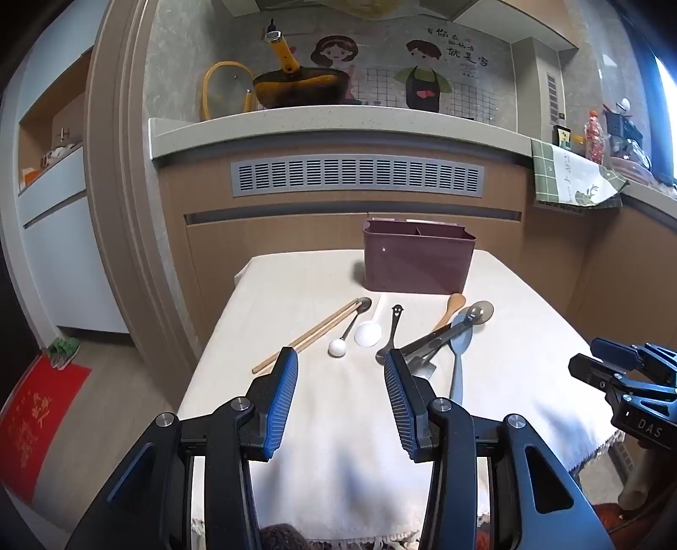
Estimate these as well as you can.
Find the real distance, not the image one, between point <207, 340> and point <254, 265>. Use cm.
Answer: 34.7 cm
need distance point <509, 406> to point <443, 283>
Use cm.
Answer: 24.1 cm
how far point <288, 363> from point <276, 159>
Use cm.
Answer: 50.9 cm
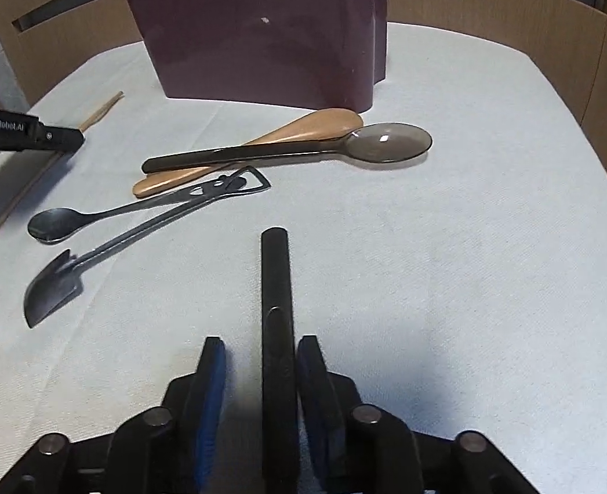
Find the real distance, not the image one, between point <25, 187> and point <506, 292>. Use cm.
Answer: 32.2 cm
need distance point <513, 94> to point <273, 352>
Use cm.
Answer: 27.6 cm
how far point <87, 220> from point <159, 101>
Use cm.
Answer: 14.0 cm
